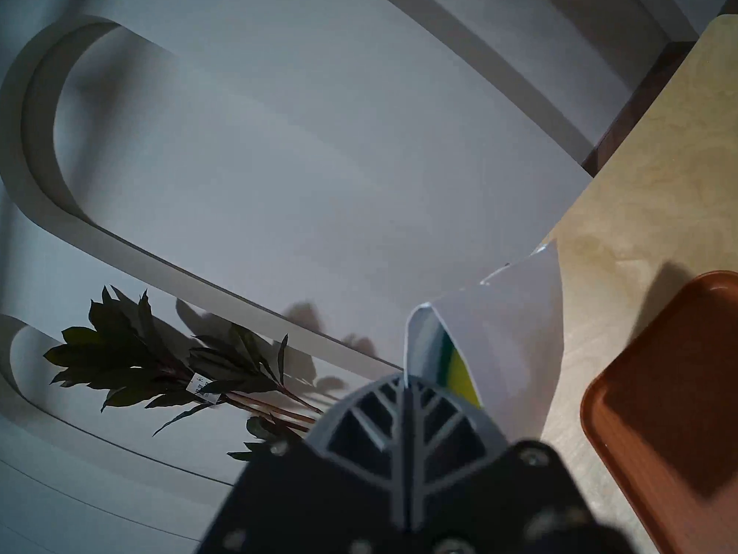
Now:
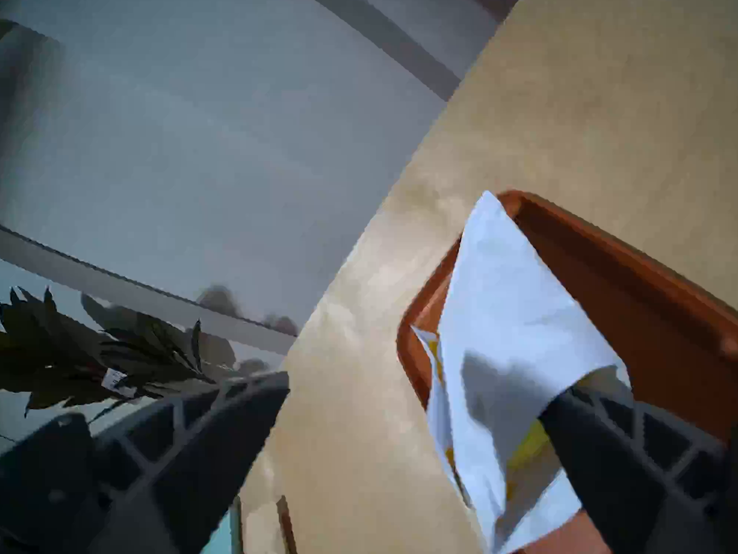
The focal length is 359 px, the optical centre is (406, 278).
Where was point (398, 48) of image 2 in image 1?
[501, 80]
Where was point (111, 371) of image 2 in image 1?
[197, 376]
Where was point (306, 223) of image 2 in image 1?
[396, 249]
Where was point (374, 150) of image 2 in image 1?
[472, 181]
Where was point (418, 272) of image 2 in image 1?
[596, 338]
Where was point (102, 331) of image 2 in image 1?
[193, 337]
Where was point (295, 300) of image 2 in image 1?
[377, 322]
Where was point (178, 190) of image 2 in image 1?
[279, 208]
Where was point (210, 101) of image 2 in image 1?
[319, 126]
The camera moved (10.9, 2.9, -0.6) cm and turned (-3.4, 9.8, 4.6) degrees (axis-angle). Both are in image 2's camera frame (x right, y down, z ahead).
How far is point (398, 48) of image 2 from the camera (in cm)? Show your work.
In image 1: (501, 80)
Lens distortion: too large to triangulate
Depth by eye ≈ 138.1 cm
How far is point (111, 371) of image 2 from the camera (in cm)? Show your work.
In image 1: (197, 376)
Lens distortion: too large to triangulate
Depth by eye ≈ 118.6 cm
